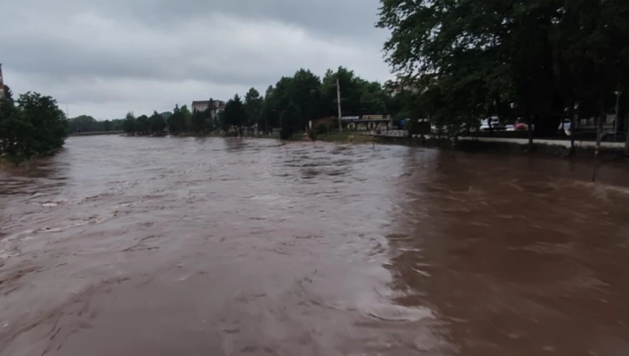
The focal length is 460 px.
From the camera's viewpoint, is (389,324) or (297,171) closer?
(389,324)

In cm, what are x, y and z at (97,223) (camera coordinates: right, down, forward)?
(-559, 116, 1143)

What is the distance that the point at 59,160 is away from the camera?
133 feet

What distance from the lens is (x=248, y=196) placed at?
15.5 metres

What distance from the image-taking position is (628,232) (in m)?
9.30

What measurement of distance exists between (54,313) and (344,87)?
6787 cm

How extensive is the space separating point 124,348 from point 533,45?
24.9 metres

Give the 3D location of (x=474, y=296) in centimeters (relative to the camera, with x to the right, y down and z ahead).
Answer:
(207, 155, 601)

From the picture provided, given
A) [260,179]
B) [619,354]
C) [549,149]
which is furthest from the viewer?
[549,149]

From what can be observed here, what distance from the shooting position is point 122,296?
6.22 meters

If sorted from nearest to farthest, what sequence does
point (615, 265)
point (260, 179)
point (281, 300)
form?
point (281, 300)
point (615, 265)
point (260, 179)

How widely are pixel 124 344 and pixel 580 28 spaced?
21.6 metres

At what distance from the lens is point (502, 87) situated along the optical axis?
78.8ft

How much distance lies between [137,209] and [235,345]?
9791mm

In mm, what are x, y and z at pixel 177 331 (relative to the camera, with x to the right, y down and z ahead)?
(-1571, 1749, 5085)

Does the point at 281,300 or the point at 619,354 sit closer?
the point at 619,354

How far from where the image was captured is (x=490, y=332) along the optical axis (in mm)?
5003

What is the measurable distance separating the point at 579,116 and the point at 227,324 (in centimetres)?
2964

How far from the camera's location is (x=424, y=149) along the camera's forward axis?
3612cm

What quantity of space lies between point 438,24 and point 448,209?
20092 millimetres

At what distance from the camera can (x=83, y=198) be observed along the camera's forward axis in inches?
637

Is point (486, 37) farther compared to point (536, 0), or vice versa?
point (486, 37)

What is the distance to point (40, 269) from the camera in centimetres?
755
